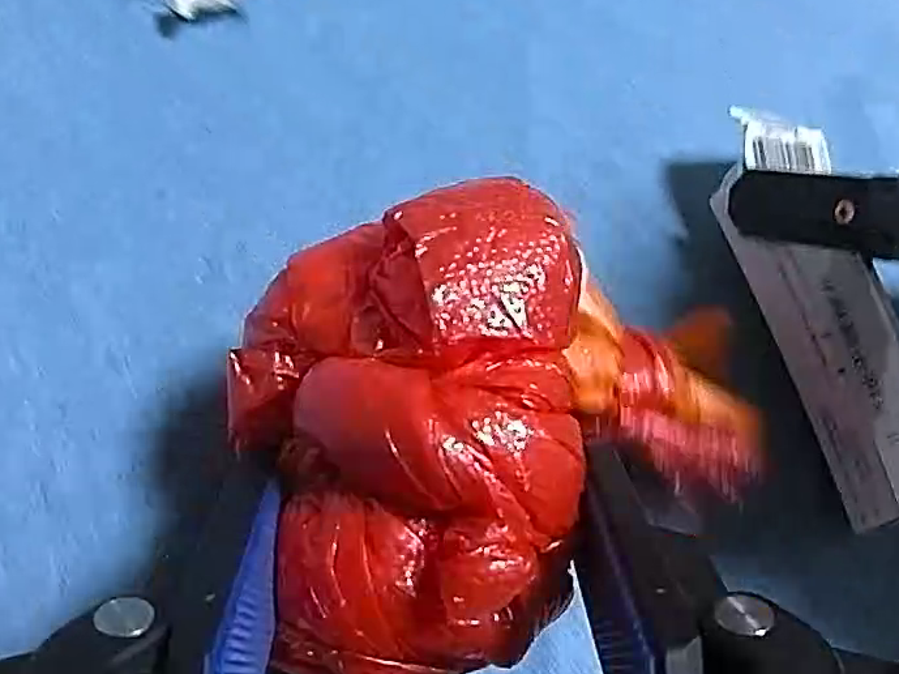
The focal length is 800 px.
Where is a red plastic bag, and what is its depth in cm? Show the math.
Pixel: (427, 363)
Edges: (294, 258), (564, 604)
Span in the image = √((564 − 294)² + (604 − 258)²) = 439 px
Actual span ≈ 6.4 cm
Depth = focal length × actual span ÷ span in the image = 800 × 6.4 ÷ 439 = 11.7 cm
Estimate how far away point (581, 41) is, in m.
0.25
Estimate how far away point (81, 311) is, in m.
0.16
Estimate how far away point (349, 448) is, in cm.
10.1
